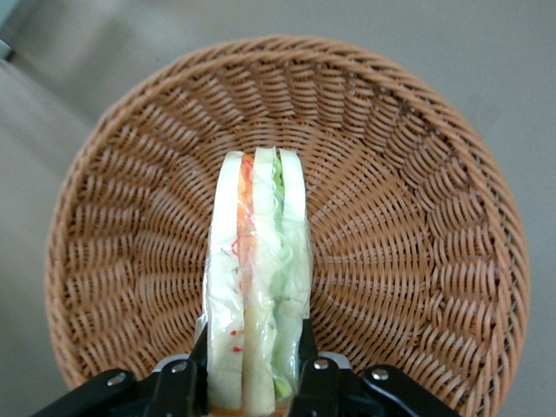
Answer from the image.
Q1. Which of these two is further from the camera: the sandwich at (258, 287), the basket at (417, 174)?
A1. The basket

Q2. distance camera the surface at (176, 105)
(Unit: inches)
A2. 8.6 inches

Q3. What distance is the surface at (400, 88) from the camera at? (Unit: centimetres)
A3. 19.0 centimetres

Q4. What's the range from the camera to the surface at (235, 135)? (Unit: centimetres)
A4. 24.0 centimetres

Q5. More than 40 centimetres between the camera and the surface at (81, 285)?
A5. No

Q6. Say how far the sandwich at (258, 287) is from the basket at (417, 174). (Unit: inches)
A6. 5.2 inches

